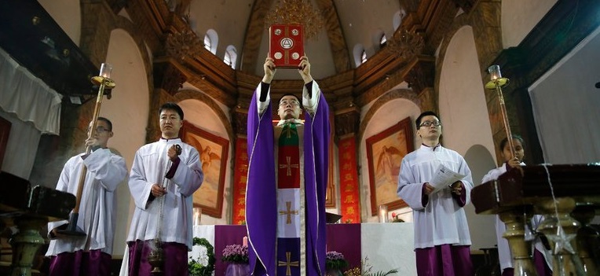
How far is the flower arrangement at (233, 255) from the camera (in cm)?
430.1
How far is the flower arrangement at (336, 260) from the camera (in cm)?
441.4
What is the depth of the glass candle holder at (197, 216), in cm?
811.7
